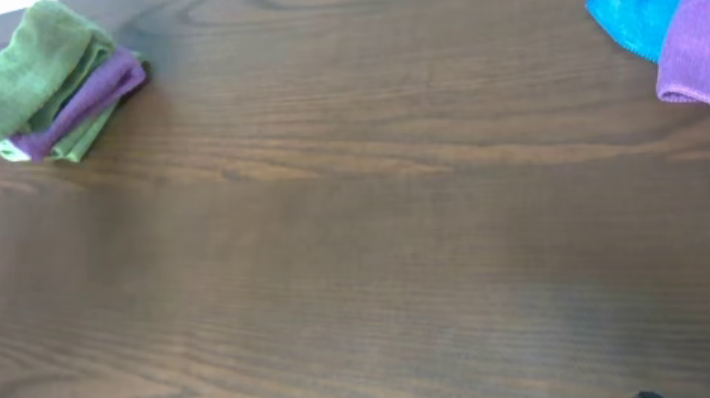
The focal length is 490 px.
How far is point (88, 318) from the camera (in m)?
0.411
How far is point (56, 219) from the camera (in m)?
0.486
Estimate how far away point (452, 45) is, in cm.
41.0
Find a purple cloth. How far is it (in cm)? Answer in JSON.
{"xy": [118, 76], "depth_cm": 50.7}
